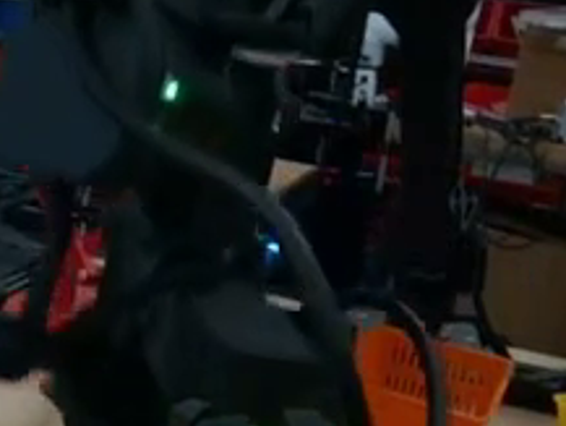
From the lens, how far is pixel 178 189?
0.971 feet

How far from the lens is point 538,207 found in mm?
2673

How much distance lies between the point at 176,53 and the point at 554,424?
57.5 centimetres

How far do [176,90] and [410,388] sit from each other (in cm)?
50.6

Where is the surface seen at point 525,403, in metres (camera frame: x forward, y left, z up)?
(0.758, -0.213, -0.170)

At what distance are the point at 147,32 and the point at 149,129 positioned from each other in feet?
0.093

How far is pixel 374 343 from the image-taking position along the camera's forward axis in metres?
0.727

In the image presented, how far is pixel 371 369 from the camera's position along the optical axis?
0.707 metres

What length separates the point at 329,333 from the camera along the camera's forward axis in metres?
0.281

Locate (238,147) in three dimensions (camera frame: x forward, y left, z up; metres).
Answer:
(0.303, 0.016, 0.022)

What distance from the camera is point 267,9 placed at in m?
0.302

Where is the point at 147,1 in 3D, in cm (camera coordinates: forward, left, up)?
(26.0, 4.2, 6.3)

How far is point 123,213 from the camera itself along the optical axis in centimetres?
29.9

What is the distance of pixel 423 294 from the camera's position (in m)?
0.760

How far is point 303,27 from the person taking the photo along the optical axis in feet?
0.989
